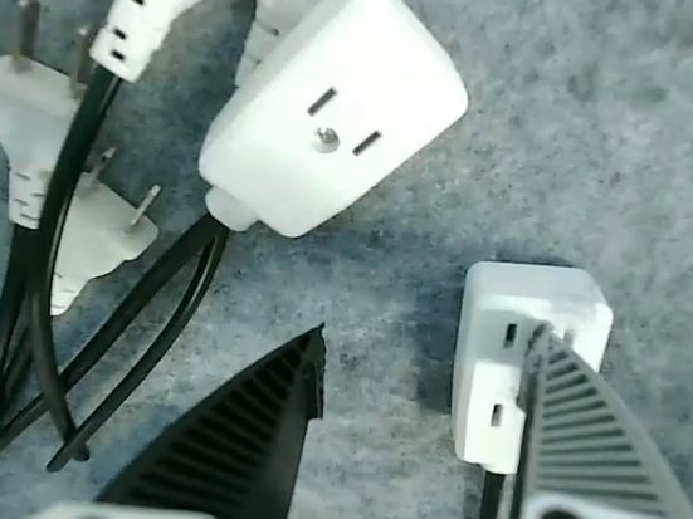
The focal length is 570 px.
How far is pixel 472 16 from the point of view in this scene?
13.0 cm

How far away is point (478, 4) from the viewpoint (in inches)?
5.10

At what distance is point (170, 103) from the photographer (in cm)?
14.6

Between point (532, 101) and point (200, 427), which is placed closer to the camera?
point (200, 427)

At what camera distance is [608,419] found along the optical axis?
9.4 centimetres

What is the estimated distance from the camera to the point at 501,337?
0.462 ft

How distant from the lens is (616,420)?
9.3 centimetres

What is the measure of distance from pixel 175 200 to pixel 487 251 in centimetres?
8.4

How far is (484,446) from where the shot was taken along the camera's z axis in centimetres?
15.2

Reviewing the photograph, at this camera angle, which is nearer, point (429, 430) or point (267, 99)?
point (267, 99)

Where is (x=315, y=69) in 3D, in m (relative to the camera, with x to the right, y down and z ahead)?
(-0.006, -0.037, 0.112)

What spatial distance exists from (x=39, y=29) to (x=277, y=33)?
0.189ft

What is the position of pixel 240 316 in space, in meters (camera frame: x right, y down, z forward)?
(-0.030, 0.016, 0.160)

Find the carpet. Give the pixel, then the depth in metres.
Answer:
(654, 157), 0.136 metres

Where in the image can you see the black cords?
[105, 334]

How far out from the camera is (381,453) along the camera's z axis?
0.566ft

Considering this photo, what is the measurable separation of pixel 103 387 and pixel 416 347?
0.095m
